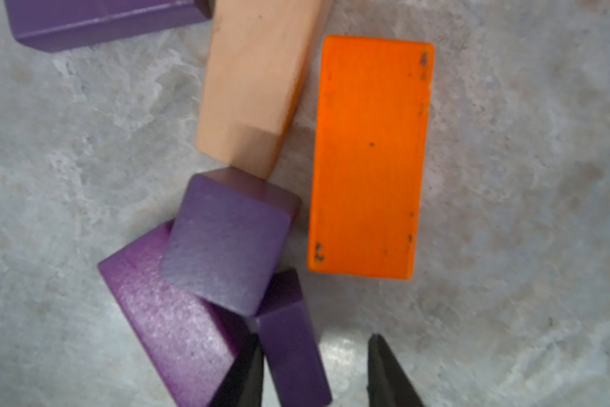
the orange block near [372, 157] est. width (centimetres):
3
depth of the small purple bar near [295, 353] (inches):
4
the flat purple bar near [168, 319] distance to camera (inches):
4
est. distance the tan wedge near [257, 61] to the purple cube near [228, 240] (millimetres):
53
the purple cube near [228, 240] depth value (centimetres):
9
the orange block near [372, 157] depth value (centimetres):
9
